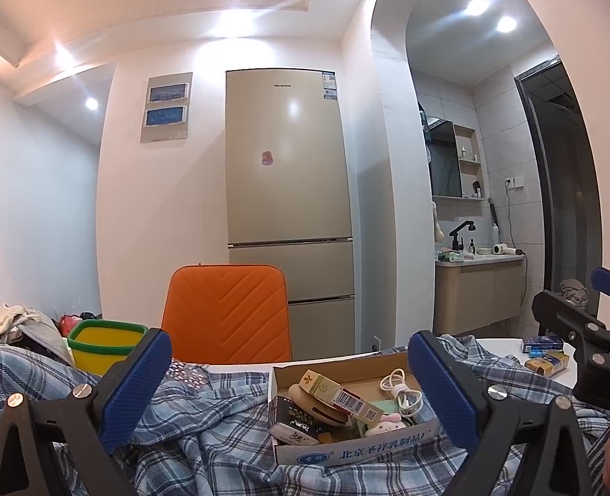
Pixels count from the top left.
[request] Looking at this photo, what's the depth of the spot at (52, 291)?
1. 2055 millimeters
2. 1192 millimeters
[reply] 1
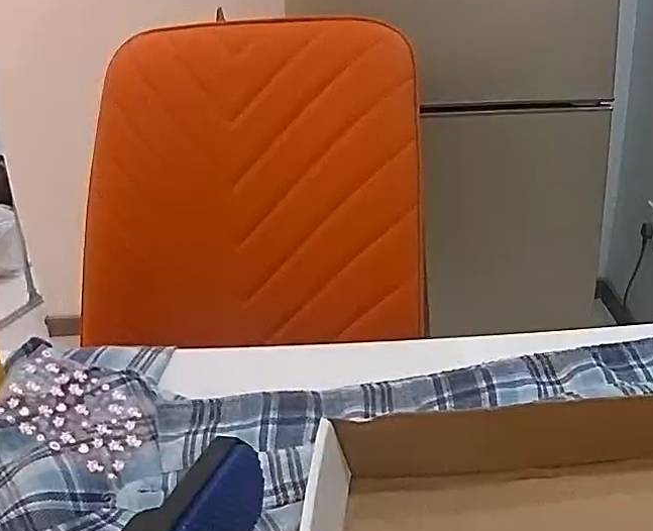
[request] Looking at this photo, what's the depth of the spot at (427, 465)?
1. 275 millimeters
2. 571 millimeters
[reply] 1
